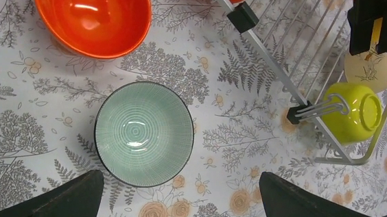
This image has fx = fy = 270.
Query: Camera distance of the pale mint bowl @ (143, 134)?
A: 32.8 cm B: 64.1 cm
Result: A
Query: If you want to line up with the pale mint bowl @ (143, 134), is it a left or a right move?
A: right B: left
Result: B
